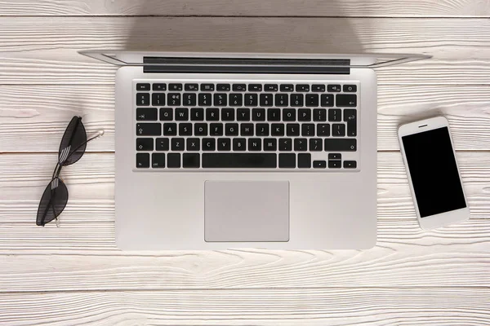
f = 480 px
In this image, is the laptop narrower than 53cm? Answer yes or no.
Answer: Yes.
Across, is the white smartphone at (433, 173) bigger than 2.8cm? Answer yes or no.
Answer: Yes.
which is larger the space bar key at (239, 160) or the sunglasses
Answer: The sunglasses.
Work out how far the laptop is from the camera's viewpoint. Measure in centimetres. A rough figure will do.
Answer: Approx. 59cm.
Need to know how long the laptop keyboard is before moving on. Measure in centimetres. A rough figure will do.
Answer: Approx. 27cm.
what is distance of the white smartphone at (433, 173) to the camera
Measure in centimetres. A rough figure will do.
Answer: Approx. 62cm.
